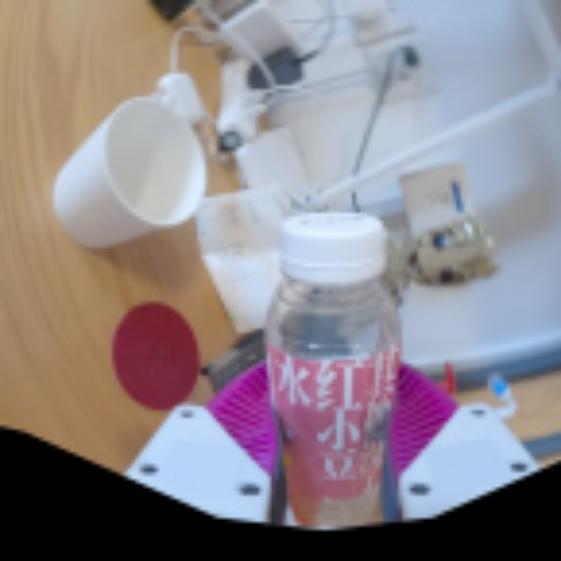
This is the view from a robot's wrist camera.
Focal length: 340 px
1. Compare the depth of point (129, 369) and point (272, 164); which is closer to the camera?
point (129, 369)
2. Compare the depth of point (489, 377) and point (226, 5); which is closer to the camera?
point (226, 5)
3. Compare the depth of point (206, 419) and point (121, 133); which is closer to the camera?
point (206, 419)
